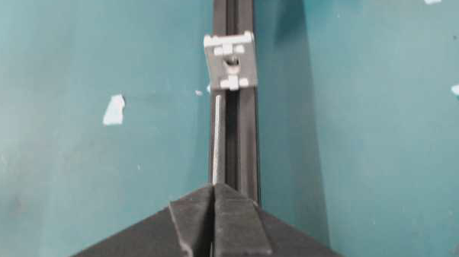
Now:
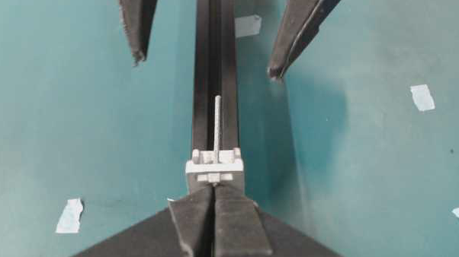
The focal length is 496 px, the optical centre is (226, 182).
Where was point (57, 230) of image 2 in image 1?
[104, 121]
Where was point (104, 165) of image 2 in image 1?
[140, 67]
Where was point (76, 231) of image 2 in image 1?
[120, 122]
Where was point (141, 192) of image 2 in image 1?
[173, 88]
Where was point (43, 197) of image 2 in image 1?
[90, 96]
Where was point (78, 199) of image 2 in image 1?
[120, 95]
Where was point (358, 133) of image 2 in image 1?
[367, 26]
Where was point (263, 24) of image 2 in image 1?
out of view
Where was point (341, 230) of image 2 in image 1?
[348, 109]
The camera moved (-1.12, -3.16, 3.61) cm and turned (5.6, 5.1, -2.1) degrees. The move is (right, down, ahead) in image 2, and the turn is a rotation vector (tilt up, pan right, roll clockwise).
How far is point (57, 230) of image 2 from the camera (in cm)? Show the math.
Same point in image 1: (104, 121)
Lens distortion: small
Corrected for the turn = (104, 121) rotated by (-5.6, -5.1, 2.1) degrees = (59, 164)
Shift in y = 164 - 230 = -66 px
Pixels from centre = 164 - 182 = -18 px
Depth = (focal length * move down - pixels from centre * move ahead) / shift = (496 * (-3.16) - (-18) * 3.61) / (-66) = (-1567.36 - (-64.98)) / (-66) = -1502.38 / (-66) = 22.8 cm
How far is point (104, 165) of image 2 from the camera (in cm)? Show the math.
Same point in image 1: (140, 67)
Lens distortion: small
Corrected for the turn = (140, 67) rotated by (-5.6, -5.1, 2.1) degrees = (99, 112)
Shift in y = 112 - 165 = -53 px
Pixels from centre = 112 - 182 = -70 px
Depth = (focal length * move down - pixels from centre * move ahead) / shift = (496 * (-3.16) - (-70) * 3.61) / (-53) = (-1567.36 - (-252.7)) / (-53) = -1314.66 / (-53) = 24.8 cm
